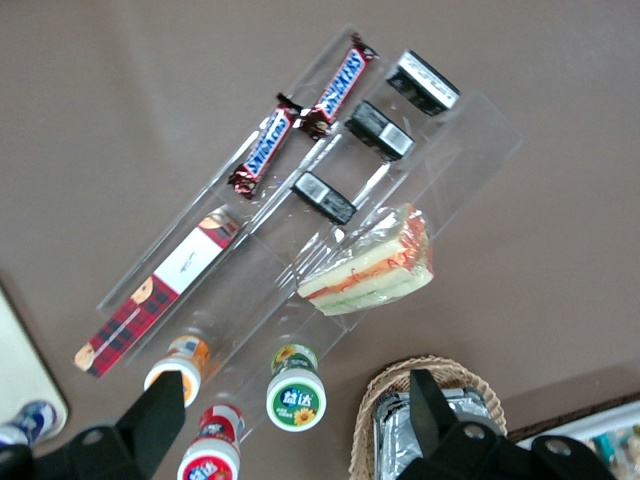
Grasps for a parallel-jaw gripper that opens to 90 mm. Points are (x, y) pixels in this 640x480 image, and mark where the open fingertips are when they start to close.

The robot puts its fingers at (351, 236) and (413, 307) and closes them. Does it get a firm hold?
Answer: Yes

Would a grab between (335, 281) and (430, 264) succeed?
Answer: No

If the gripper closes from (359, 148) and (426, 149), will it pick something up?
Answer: No

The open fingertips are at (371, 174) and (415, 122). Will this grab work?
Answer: Yes

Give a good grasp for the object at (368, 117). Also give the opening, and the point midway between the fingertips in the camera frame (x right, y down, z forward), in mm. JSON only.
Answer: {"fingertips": [[362, 152], [390, 116]], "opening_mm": 52, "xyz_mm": [59, -120, 436]}

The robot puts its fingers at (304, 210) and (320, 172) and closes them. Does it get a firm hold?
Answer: Yes

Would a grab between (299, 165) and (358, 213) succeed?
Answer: No

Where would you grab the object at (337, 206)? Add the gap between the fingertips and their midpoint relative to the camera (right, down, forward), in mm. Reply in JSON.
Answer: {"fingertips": [[308, 216], [336, 180]], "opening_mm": 51, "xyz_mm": [-2, -48, 439]}

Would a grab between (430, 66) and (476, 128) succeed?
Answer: No

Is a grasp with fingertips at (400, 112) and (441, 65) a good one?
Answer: Yes

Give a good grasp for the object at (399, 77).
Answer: [[400, 108], [440, 67]]

